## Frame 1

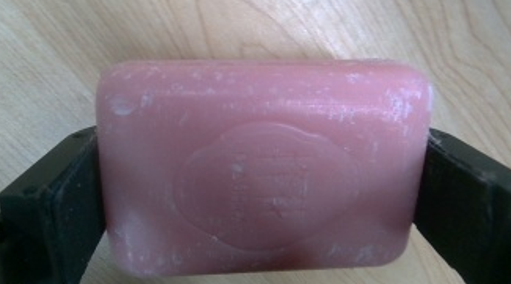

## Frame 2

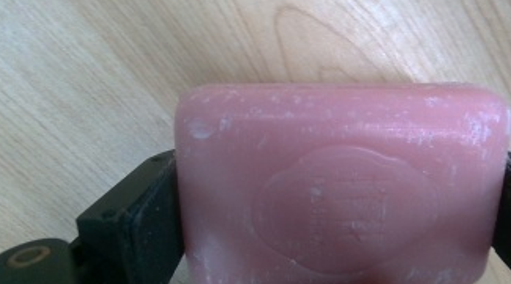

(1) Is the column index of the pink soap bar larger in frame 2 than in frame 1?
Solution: Yes
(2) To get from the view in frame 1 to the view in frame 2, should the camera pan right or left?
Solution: Left
